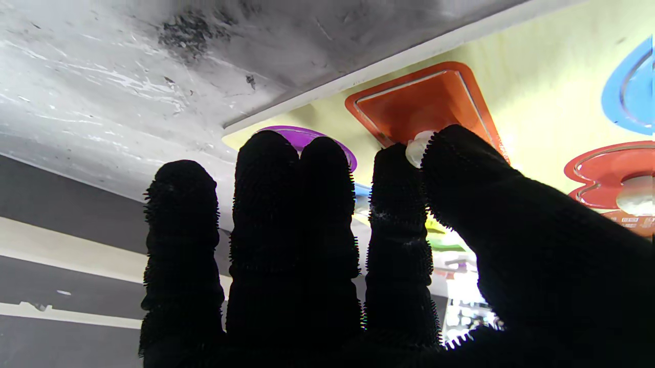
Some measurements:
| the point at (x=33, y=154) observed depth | 0.27 metres |
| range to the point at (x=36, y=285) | 0.32 metres |
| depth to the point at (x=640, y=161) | 0.09 metres |
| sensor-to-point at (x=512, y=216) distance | 0.06 metres |
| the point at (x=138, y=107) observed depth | 0.13 metres |
